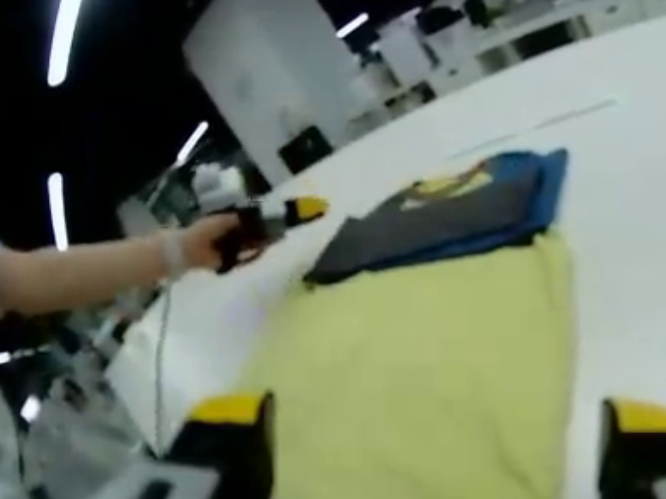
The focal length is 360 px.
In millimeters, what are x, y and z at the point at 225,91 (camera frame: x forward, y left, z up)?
(3074, 1102, 1450)

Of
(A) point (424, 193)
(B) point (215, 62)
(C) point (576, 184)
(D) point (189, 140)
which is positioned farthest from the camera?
(D) point (189, 140)

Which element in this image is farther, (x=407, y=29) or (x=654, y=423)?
(x=407, y=29)

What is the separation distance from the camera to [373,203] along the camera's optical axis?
0.606m

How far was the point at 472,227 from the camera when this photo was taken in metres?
0.321

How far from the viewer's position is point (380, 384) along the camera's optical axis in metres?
0.254

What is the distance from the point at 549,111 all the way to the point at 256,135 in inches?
121.01

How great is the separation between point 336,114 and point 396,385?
300.2 cm

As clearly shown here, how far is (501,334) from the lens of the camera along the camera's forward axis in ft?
0.692

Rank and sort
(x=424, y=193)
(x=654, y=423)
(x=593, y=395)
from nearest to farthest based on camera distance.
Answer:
1. (x=654, y=423)
2. (x=593, y=395)
3. (x=424, y=193)

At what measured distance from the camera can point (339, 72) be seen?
3104 millimetres

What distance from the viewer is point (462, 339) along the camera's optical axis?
0.233 meters

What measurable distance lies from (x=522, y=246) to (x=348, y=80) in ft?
10.830

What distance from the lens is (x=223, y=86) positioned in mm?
3049

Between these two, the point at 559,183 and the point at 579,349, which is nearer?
the point at 579,349

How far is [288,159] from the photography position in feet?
9.614

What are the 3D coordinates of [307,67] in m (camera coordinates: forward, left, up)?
(2.846, 0.302, 1.568)

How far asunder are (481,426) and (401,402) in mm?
67

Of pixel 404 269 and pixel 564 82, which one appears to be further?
pixel 564 82

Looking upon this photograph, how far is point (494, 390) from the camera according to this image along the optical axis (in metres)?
0.182

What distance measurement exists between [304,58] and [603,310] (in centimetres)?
321.2

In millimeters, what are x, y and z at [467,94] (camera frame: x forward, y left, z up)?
(913, -372, 455)

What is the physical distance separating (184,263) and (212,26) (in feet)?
10.523
